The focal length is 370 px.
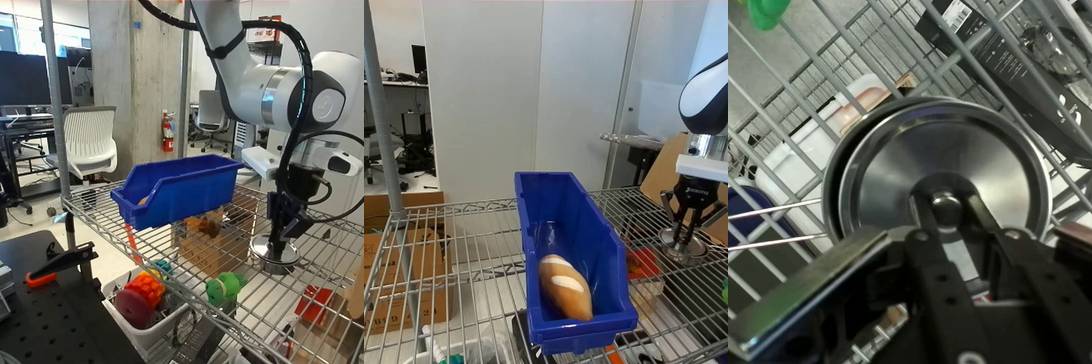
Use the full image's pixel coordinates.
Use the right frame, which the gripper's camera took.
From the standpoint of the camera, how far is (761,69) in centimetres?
85.9

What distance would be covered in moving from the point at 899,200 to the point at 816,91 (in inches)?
26.80

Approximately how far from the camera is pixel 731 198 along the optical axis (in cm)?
60.9

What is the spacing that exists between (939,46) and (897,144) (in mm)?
602

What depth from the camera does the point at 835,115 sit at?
0.596m

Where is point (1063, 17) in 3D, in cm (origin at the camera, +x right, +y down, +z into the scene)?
(25.8, -27.8, 64.8)

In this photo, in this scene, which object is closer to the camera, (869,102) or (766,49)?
(869,102)

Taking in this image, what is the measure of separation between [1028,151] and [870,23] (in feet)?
2.190

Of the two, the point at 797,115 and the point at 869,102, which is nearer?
the point at 869,102

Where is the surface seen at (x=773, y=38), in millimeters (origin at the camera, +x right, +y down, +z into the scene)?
(-318, -333, 846)

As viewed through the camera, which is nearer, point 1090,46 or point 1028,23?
point 1090,46

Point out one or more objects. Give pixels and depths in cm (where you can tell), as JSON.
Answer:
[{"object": "pan", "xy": [832, 188]}, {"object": "round lid", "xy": [899, 166], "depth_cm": 18.8}]

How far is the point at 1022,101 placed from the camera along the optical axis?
2.285ft

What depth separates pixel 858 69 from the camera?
79.0 centimetres

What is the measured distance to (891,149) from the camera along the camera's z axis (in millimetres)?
185

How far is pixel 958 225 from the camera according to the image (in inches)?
7.00

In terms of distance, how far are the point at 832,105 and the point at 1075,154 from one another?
48.1cm

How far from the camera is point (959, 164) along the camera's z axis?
191 millimetres
